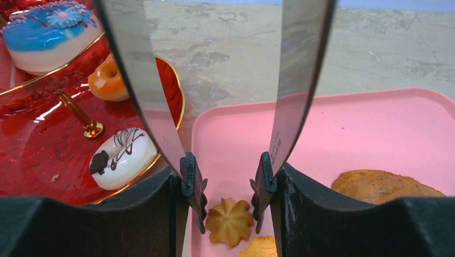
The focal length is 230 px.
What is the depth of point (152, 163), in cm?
22.0
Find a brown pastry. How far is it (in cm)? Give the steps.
Location: (229, 221)
Opposite edges: (207, 217), (249, 227)
Apparent size = √((249 − 207)² + (227 − 217)²) = 43 px
True size ≈ 3.9 cm
Depth = focal length × true size / apparent size = 230 × 3.9 / 43 = 20.9 cm
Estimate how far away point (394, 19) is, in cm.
40.5
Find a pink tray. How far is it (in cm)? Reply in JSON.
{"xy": [384, 130], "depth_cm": 26.3}
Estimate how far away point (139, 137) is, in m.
0.22
